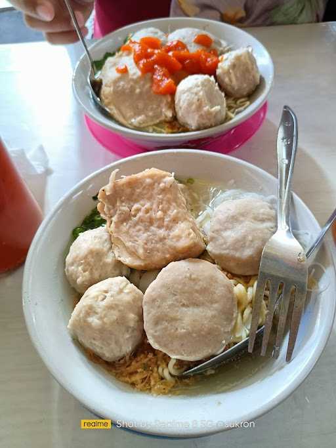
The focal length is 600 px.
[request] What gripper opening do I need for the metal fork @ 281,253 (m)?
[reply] 0.025 m
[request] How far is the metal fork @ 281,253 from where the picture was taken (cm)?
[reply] 36.4 cm
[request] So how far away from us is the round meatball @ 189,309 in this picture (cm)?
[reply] 35.4 cm
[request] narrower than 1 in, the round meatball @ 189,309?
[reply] no
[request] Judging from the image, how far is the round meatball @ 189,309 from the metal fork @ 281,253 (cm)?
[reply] 6.6 cm
